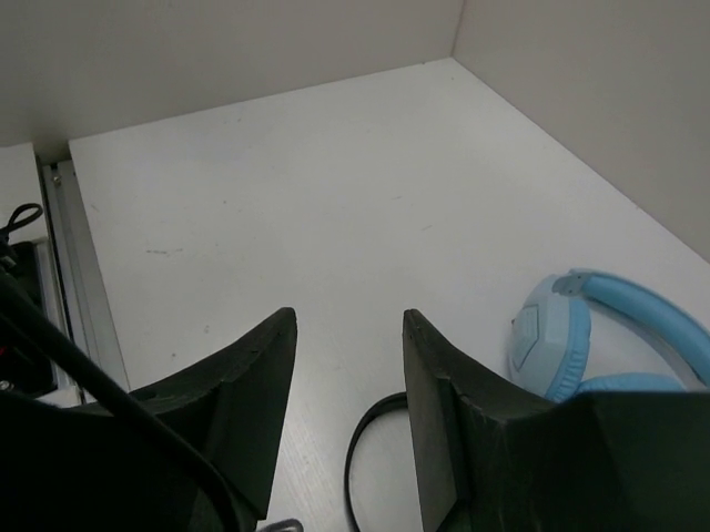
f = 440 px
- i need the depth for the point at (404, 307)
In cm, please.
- 49.1 cm
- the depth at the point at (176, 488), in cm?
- 6.2 cm
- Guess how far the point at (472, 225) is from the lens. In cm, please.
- 57.9 cm
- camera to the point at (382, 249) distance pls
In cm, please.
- 54.0 cm
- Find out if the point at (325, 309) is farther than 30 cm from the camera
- yes
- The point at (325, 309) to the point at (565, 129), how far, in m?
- 0.499 m
